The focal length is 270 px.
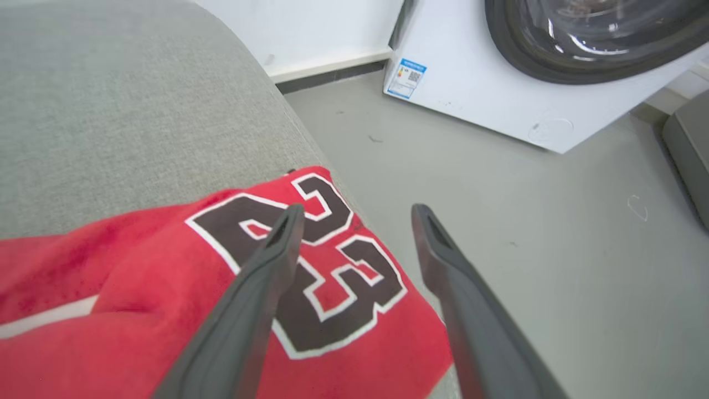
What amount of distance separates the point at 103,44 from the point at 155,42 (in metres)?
0.037

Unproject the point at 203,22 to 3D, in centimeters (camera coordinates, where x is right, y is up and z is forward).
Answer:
(-15.0, 17.5, 26.7)

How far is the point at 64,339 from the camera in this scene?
0.264ft

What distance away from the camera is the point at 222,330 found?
0.061 meters

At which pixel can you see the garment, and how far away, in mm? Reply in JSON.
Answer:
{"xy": [139, 310], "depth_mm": 96}

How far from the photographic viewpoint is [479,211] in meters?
0.631

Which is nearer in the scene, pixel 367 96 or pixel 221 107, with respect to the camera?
pixel 221 107

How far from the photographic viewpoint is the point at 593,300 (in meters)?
0.576

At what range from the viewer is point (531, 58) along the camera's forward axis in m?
0.566

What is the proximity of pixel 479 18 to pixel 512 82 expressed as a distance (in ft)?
0.588

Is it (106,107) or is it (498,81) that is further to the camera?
(498,81)

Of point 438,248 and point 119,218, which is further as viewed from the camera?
point 119,218

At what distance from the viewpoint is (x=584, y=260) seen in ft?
2.075

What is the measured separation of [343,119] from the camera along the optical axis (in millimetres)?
685

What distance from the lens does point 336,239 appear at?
0.143m

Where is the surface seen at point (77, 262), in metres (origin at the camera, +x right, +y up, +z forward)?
(-0.124, -0.030, 0.117)

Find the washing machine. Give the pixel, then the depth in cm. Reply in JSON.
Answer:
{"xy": [471, 83], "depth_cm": 71.9}

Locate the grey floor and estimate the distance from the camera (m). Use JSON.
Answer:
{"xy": [526, 221], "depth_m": 0.655}

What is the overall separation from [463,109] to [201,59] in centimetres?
72.1

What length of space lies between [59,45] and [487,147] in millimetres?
832
